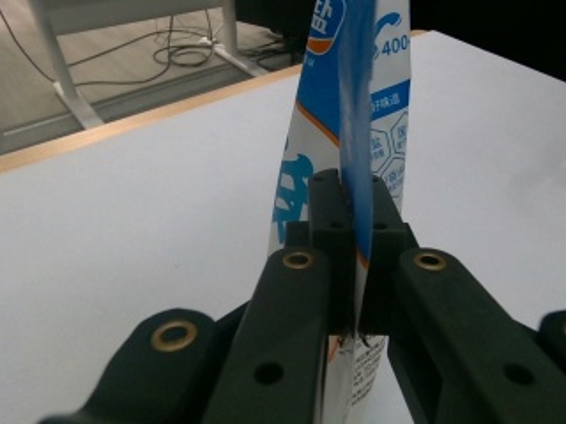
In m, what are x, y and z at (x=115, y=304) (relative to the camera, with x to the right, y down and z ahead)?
(-0.094, 0.053, 0.226)

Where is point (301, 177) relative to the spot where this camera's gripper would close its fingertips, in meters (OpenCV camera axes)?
(-0.007, -0.009, 0.043)

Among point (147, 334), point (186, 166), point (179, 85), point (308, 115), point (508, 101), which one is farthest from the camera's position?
point (179, 85)

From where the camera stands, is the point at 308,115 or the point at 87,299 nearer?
the point at 308,115

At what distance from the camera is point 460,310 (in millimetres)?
61

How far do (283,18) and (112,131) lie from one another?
1749 millimetres

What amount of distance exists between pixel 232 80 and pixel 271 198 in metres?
1.660

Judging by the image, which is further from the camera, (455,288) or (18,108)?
(18,108)

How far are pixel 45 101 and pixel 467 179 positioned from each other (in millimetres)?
1755

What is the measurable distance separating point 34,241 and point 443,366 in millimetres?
270

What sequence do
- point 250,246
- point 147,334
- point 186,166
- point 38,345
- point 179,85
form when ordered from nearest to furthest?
1. point 147,334
2. point 38,345
3. point 250,246
4. point 186,166
5. point 179,85

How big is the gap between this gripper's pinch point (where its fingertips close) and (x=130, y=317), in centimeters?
16.3

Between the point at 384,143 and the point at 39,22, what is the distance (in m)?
1.618

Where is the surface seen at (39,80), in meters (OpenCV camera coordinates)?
(-1.038, -0.567, 1.736)

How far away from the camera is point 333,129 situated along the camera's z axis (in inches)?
5.06

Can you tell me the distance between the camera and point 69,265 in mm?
243

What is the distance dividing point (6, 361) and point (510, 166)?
38.4 cm

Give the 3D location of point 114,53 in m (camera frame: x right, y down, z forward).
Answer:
(-0.823, -0.778, 1.955)

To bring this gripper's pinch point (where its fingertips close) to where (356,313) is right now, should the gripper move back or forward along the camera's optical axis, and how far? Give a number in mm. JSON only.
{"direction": "back", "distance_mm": 21}

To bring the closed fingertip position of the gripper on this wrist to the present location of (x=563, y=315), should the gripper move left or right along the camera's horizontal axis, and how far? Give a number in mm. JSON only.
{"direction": "right", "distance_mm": 32}

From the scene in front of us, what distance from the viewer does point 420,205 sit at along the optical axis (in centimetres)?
29.1

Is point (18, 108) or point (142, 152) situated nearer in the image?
point (142, 152)

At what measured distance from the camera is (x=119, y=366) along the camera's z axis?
5.6cm

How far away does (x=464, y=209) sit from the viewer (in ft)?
0.953

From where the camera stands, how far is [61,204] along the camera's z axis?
0.281 metres

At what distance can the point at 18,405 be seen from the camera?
0.616 feet

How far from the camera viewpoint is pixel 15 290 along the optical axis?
9.09 inches
